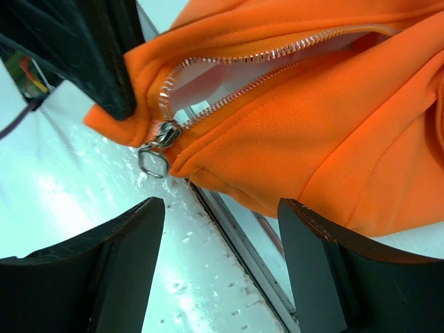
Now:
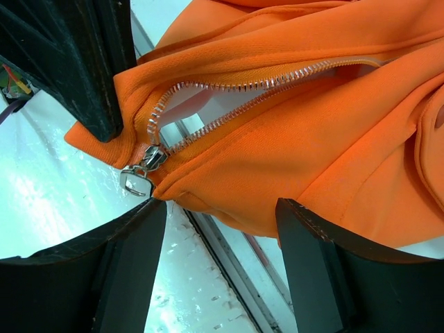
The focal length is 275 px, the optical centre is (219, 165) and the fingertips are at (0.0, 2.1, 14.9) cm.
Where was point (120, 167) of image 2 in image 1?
[137, 146]
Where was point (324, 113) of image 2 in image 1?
[335, 85]
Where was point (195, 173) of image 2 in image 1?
[209, 148]
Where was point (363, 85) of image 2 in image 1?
[375, 55]
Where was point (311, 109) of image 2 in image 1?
[322, 81]
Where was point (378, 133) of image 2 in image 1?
[395, 104]
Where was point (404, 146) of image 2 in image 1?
[424, 116]
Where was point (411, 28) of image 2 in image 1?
out of view
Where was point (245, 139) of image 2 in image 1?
[256, 114]
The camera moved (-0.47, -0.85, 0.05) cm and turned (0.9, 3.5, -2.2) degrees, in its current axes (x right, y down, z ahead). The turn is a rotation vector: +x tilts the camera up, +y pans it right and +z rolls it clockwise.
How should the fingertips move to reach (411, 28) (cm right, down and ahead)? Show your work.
Match in image 1: out of view, so can't triangulate
Depth ≈ 15.5 cm
Right of the camera ≈ 11.0 cm
Down from the camera ≈ -7.8 cm
From the fingertips = (right, down, depth) − fingertips = (11.0, -7.8, 15.5) − (0.0, 2.1, 14.9) = (11.0, -9.9, 0.6) cm
Between the fingers? no
